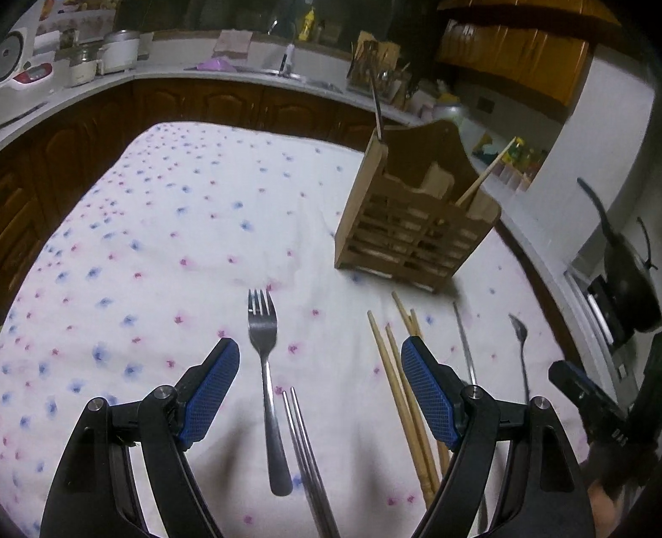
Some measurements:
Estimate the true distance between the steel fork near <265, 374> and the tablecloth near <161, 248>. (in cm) 16.2
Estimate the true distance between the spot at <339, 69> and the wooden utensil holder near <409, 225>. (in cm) 163.5
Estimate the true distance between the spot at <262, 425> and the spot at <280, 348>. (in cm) 6.5
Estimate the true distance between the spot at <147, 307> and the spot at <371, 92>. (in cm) 165.1
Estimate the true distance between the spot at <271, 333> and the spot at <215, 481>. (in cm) 12.7
